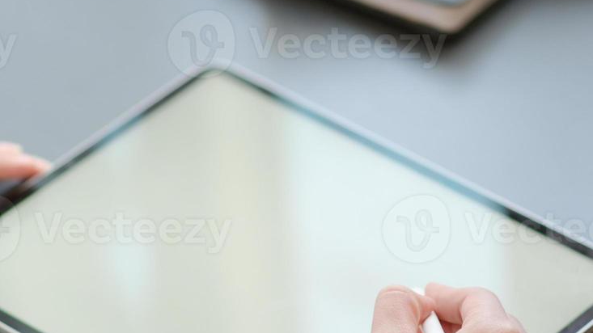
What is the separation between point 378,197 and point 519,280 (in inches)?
5.8

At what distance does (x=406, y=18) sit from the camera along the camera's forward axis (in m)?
1.25

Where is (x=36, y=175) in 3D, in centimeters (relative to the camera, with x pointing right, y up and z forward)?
(-22, -1, 114)

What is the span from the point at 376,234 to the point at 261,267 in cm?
9

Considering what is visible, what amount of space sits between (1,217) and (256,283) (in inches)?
9.3

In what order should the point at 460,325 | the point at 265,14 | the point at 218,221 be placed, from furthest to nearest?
the point at 265,14 > the point at 218,221 > the point at 460,325

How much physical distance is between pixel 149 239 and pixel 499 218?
28 centimetres

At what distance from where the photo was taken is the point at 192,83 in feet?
3.97

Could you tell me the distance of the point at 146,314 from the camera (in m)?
0.99

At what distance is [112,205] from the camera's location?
110 cm

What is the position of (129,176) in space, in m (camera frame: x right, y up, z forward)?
(-0.14, -0.01, 1.13)

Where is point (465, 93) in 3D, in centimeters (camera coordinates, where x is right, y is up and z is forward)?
(15, 6, 117)

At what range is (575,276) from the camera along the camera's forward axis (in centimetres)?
97

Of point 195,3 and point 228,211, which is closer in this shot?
point 228,211

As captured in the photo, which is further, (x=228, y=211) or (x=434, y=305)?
(x=228, y=211)

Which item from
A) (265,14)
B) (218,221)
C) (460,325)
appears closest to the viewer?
(460,325)

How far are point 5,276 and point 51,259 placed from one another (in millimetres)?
37

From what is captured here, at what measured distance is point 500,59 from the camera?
1.20 m

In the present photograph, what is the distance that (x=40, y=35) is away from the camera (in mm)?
1322

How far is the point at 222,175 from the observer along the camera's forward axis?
111 cm

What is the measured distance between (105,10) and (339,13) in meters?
0.24

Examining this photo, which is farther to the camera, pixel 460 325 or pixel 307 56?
pixel 307 56

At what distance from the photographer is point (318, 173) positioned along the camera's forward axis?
43.0 inches
